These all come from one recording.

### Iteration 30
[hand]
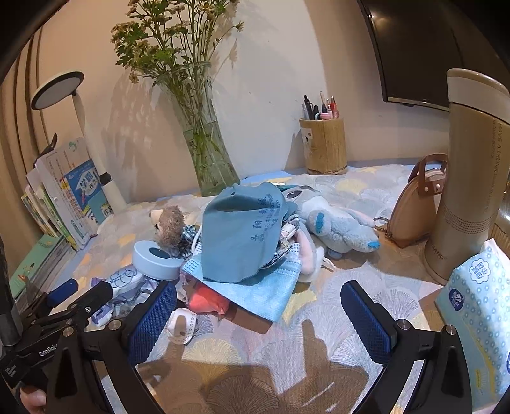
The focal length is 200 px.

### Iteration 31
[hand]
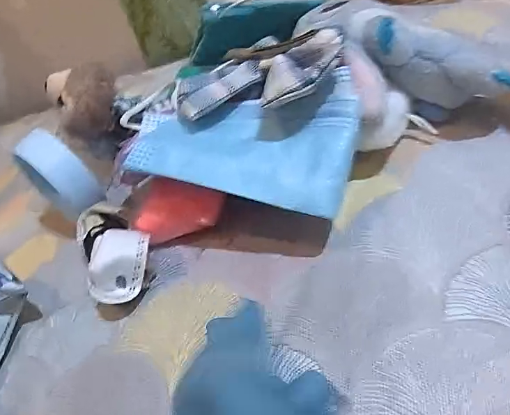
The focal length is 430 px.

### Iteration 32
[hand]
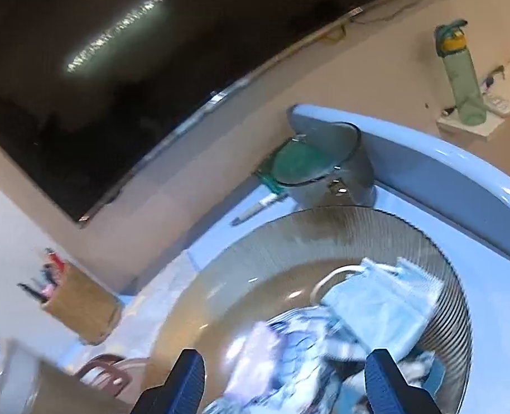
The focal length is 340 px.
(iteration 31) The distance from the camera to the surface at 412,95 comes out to 203 mm.

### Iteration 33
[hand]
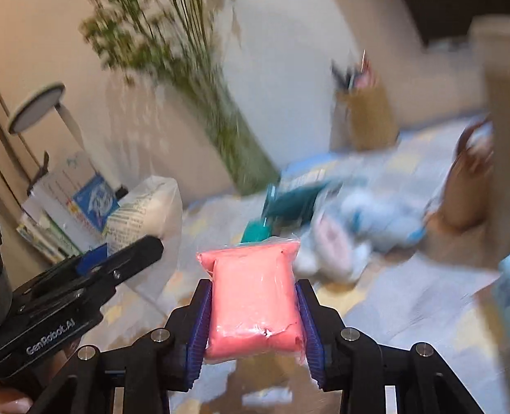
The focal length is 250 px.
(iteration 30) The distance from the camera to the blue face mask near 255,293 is 142 mm.

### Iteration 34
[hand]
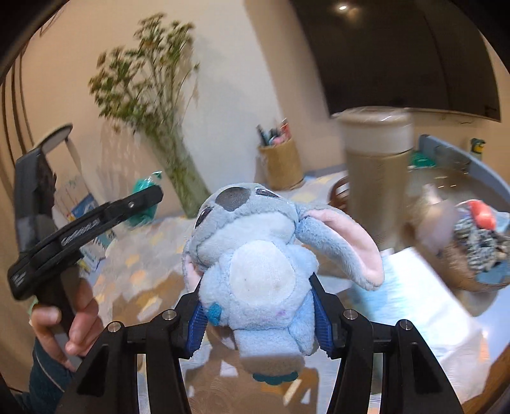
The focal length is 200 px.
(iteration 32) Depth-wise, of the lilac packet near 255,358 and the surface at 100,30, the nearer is the lilac packet near 255,358.
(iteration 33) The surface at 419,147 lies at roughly 339 mm from the camera.
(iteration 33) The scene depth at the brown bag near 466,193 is 178 mm.
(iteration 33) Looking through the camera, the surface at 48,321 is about 69 mm away.
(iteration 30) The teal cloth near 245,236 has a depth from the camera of 168 mm.
